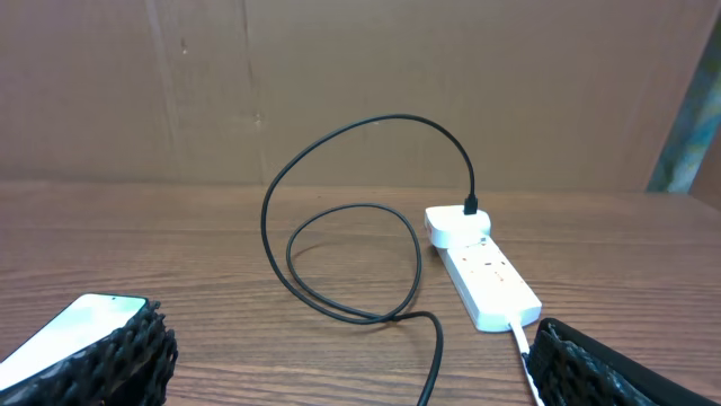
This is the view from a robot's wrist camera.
The straight-line distance between the gripper tips and the phone at (98, 314) is 35.6 cm.
